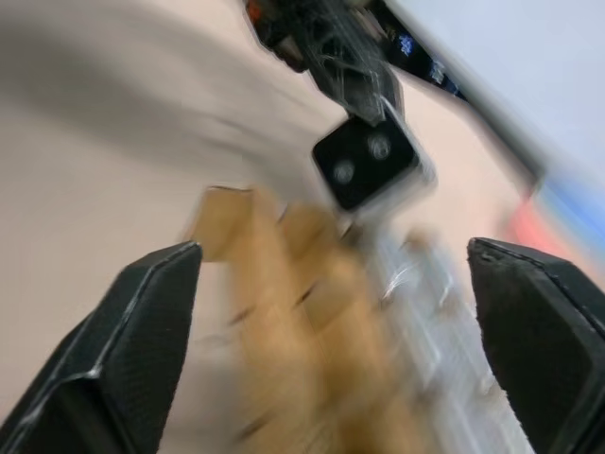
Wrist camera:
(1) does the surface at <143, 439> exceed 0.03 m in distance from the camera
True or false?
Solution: True
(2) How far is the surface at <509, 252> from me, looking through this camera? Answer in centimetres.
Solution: Approx. 8.4 cm
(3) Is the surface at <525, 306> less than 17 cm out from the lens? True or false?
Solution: True
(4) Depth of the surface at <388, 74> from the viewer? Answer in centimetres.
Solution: Approx. 16.1 cm
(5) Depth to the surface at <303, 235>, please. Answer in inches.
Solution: Approx. 7.6 in
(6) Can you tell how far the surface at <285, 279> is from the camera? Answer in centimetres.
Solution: Approx. 16.4 cm
